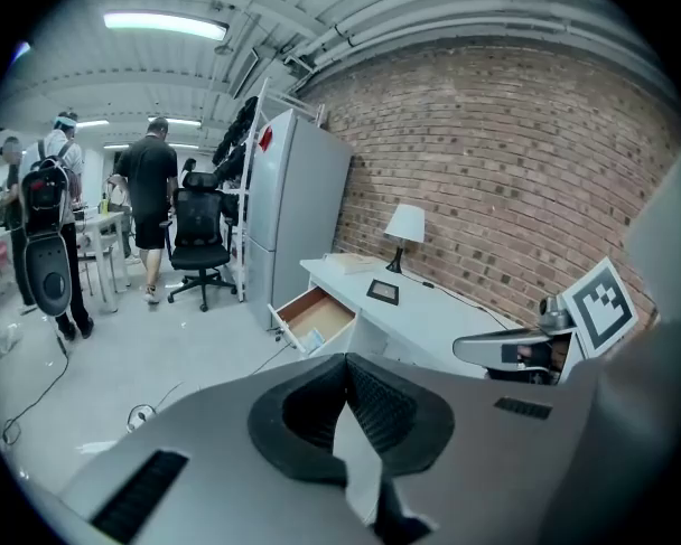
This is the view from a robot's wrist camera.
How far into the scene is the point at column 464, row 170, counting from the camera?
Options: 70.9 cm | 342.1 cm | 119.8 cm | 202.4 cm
70.9 cm
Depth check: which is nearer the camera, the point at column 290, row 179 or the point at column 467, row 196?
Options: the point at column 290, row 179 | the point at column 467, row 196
the point at column 467, row 196
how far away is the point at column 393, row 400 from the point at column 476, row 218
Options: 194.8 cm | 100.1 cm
100.1 cm
